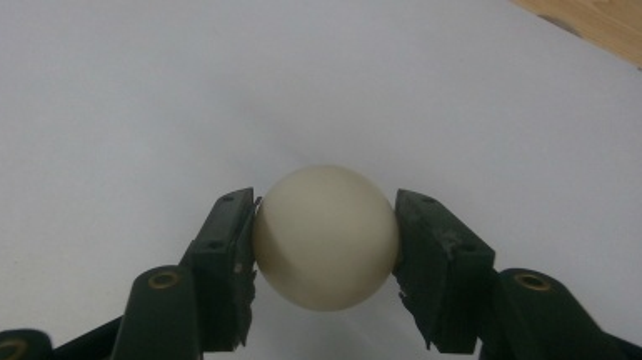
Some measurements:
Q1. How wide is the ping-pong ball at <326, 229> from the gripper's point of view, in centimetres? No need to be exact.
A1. 4 cm.

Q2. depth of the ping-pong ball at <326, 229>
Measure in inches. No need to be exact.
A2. 3 in.

